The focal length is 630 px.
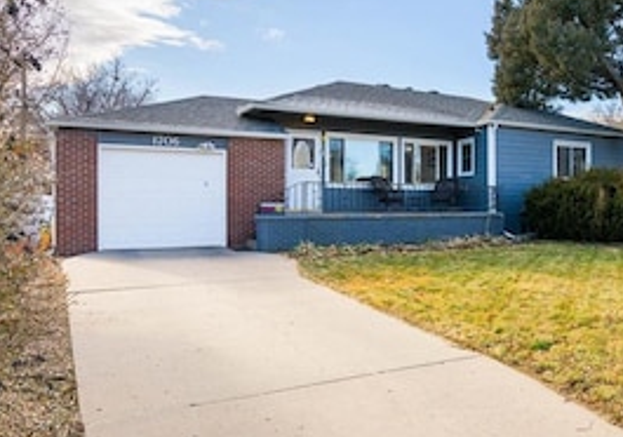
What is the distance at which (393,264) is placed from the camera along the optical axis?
10.8 m

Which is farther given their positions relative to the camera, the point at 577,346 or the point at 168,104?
the point at 168,104

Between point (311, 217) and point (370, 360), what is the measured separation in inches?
330

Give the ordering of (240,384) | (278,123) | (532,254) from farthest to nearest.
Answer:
(278,123) > (532,254) > (240,384)

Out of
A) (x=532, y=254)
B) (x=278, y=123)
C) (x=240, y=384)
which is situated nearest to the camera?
(x=240, y=384)

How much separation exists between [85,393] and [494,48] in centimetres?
1822

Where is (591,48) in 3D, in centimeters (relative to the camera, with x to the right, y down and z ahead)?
(754, -457, 1594)

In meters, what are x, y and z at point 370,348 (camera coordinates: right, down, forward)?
(0.56, 1.16, 5.58)

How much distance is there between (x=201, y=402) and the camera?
443 cm

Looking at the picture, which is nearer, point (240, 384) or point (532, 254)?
point (240, 384)

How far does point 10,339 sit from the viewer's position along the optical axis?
4.85 m

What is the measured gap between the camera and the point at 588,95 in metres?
17.0

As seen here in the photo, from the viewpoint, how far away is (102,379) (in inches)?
200

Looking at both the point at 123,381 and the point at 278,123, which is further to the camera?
the point at 278,123

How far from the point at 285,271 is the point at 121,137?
528 cm

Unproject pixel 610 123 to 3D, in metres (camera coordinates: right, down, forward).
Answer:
(9.14, -2.91, 17.97)

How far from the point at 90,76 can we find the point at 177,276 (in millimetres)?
26669

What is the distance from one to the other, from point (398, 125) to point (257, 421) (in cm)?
1262

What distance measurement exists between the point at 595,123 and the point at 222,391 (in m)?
16.4

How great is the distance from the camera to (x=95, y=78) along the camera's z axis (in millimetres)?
35025

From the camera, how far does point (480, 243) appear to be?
45.0 feet

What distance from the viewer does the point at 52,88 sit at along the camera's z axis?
944 centimetres

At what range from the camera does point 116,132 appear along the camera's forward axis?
13.6 m
